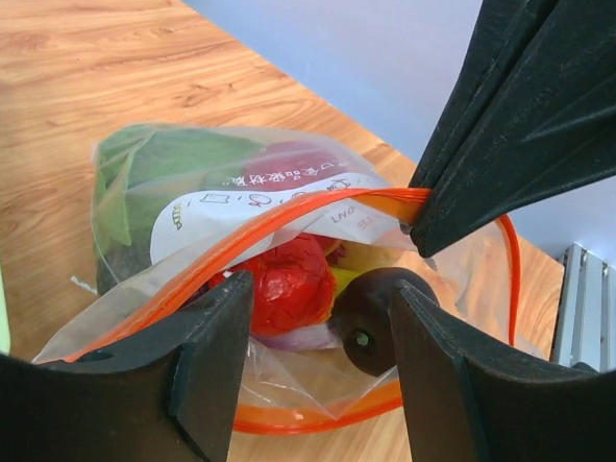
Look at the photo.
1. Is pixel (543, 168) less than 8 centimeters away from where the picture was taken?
no
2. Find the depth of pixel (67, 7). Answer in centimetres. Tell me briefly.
46.9 centimeters from the camera.
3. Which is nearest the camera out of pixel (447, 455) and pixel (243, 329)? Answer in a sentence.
Pretty sure it's pixel (447, 455).
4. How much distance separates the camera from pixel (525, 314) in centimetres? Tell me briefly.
About 37.7 centimeters.
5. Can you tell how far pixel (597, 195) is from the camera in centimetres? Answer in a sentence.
I'd estimate 46.9 centimeters.
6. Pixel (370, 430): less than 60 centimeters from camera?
yes
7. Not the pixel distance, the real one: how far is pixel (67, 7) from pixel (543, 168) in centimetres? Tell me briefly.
Around 54.8 centimeters.
